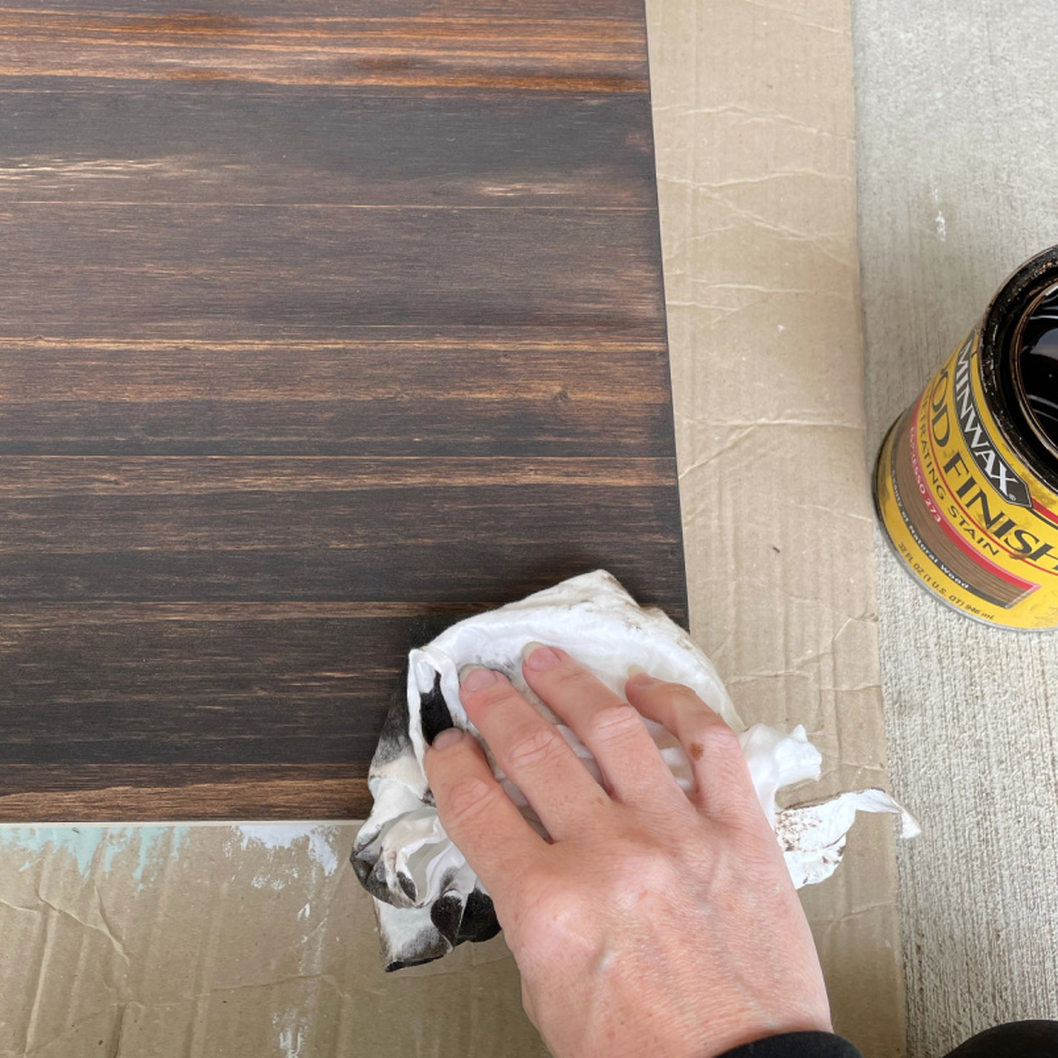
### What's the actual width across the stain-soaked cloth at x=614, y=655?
roughly 16.0 cm

